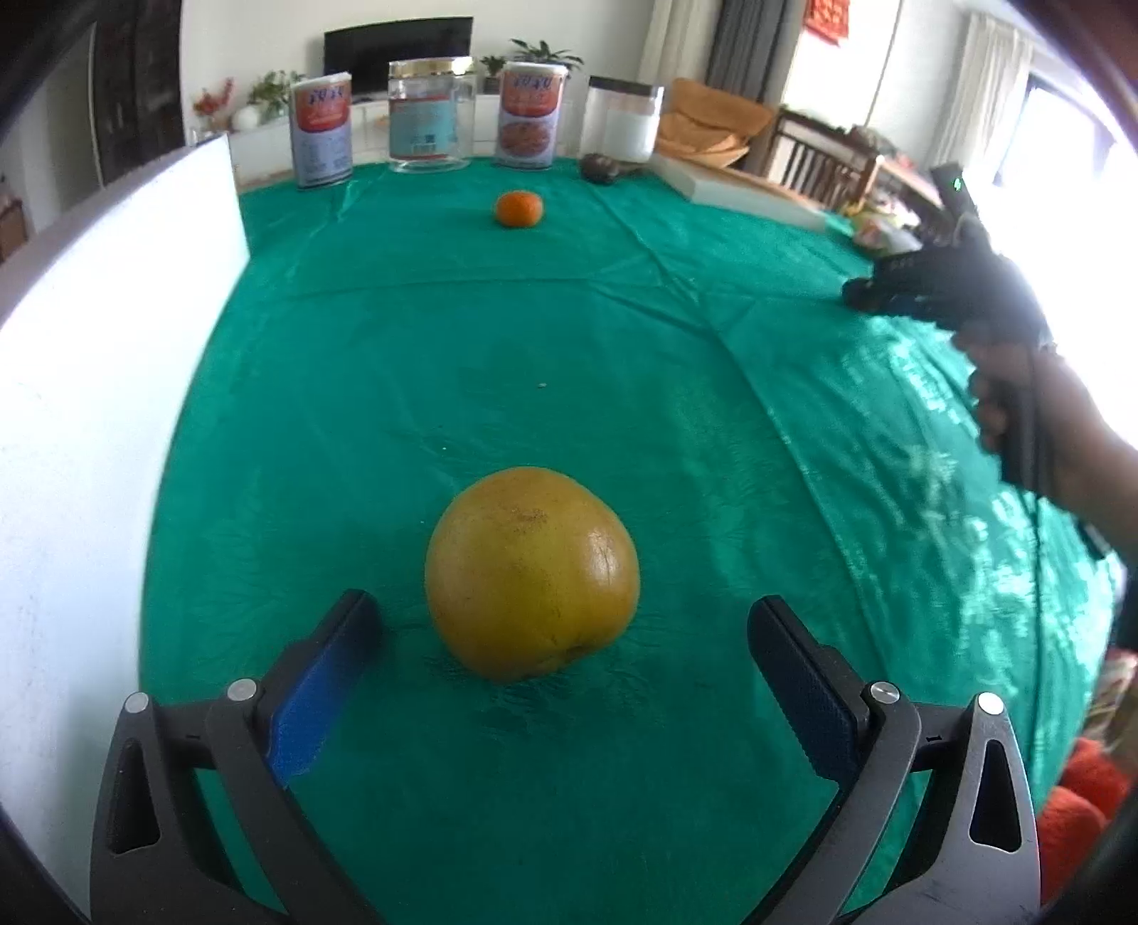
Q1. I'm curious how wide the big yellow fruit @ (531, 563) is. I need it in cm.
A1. 4.8

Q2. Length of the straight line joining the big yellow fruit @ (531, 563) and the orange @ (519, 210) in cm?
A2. 26.2

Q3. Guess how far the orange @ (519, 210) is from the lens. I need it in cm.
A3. 25.9

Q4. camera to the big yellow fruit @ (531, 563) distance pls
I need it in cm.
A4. 8.5

